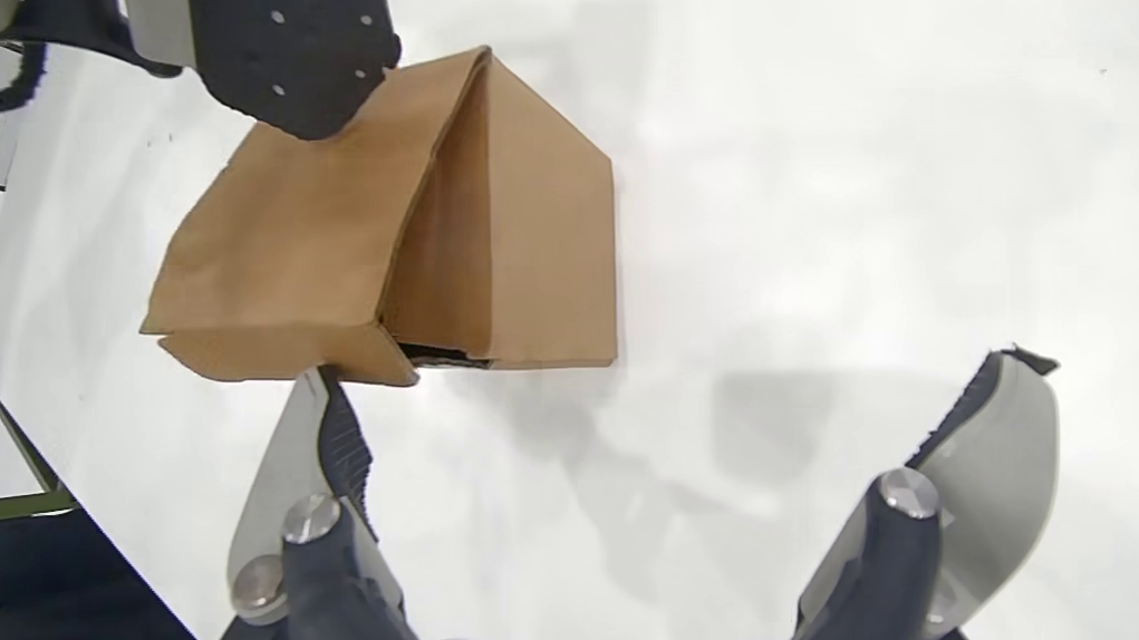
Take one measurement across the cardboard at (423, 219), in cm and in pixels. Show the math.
Actual size: about 13.7 cm
Edge pixels: (170, 245), (613, 200)
Size in the image = sqrt((613 - 170)^2 + (245 - 200)^2) = 445 px
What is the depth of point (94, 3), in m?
0.105
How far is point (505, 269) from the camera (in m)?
0.146
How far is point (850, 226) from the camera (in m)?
0.183
